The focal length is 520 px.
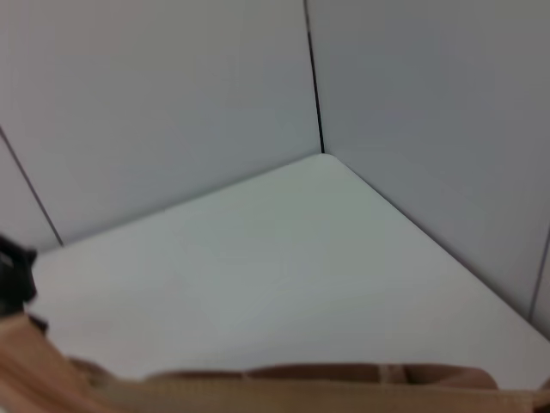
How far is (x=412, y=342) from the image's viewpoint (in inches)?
19.55

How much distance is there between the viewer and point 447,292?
1.760 feet

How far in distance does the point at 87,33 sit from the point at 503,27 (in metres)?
0.441

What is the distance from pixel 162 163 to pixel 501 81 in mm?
451

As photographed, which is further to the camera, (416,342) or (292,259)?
(292,259)

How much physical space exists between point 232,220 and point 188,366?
0.736ft

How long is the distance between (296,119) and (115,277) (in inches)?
13.00

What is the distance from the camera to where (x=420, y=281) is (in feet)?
1.816

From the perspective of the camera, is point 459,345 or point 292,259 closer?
point 459,345

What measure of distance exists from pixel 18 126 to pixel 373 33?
1.386 feet

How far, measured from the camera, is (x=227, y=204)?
72.6 cm

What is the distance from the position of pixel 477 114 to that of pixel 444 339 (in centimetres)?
20.8

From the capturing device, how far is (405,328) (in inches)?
20.10

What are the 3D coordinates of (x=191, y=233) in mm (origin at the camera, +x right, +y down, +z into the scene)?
(-119, 34, 689)

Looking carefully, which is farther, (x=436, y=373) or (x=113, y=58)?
(x=113, y=58)

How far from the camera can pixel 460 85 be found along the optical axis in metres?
0.464

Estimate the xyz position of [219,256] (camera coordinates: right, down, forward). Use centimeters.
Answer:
(-7.6, 6.1, 64.3)

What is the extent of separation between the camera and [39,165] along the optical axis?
0.652 meters

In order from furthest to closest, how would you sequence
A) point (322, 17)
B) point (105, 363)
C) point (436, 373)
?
1. point (322, 17)
2. point (105, 363)
3. point (436, 373)

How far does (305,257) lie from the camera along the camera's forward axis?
612 millimetres

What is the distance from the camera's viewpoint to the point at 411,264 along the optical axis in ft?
1.888

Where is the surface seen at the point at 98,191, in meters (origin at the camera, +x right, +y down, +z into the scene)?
(-0.244, -0.022, 0.700)

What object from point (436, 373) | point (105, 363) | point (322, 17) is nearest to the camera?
point (436, 373)
